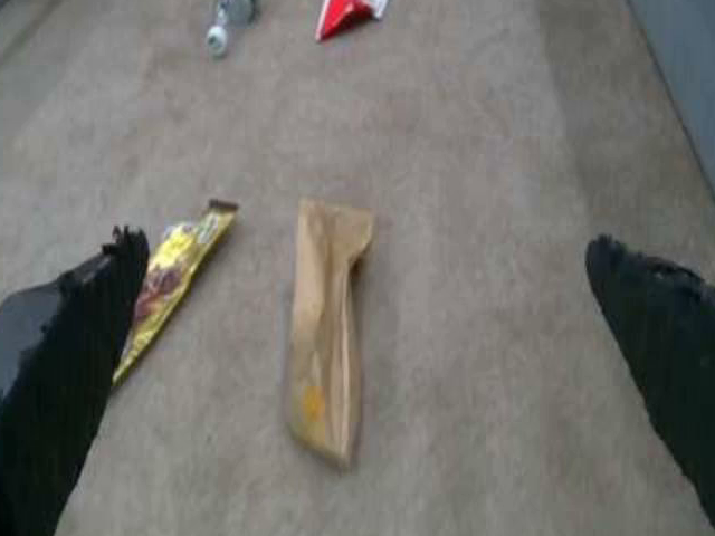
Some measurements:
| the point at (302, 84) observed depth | 77.1 cm. |
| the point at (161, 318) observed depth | 52.3 cm. |
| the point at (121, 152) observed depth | 74.0 cm. |
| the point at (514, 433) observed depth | 41.8 cm. |
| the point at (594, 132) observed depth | 61.3 cm. |
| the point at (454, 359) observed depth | 46.4 cm. |
